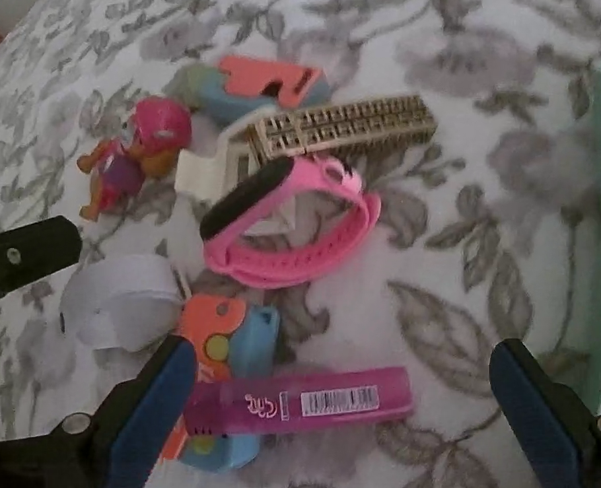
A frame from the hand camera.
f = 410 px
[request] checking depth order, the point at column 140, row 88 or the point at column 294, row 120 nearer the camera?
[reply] point at column 294, row 120
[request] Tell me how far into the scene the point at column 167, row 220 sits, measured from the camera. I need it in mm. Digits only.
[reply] 209
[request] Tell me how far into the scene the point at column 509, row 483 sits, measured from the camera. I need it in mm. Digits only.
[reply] 114
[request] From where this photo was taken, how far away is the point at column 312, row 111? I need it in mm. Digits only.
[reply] 156
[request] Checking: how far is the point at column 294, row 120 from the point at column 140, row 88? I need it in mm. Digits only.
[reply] 178
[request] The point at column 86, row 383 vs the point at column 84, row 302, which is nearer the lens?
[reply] point at column 84, row 302
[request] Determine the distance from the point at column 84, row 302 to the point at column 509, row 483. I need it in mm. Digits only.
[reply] 177
